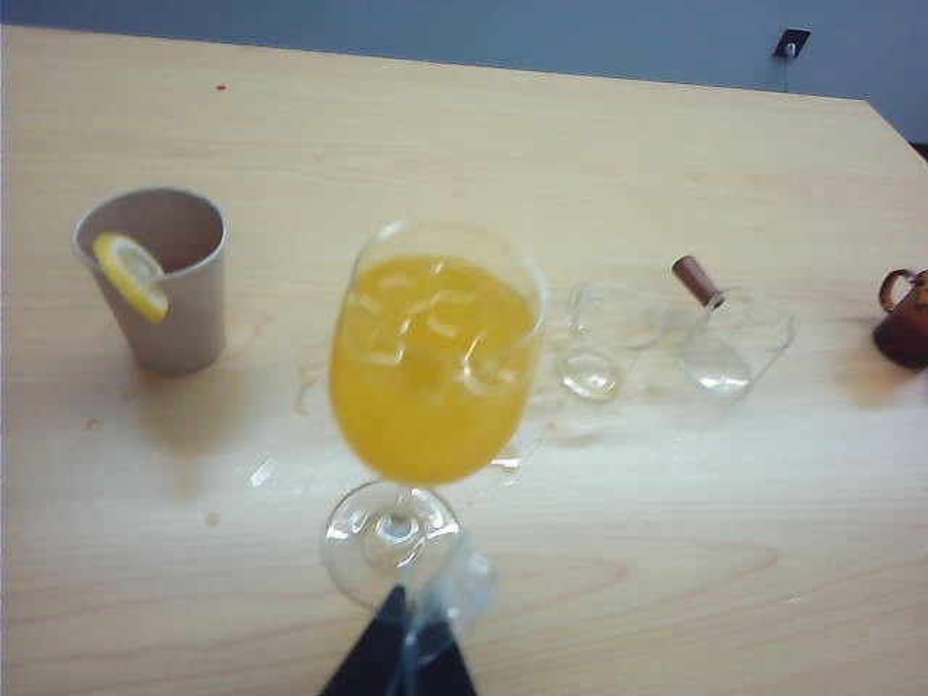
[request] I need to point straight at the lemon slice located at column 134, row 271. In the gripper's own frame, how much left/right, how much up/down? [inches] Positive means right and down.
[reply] (-6.1, 1.6)
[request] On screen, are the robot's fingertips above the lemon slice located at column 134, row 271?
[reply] no
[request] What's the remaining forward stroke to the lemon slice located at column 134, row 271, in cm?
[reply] 22.6
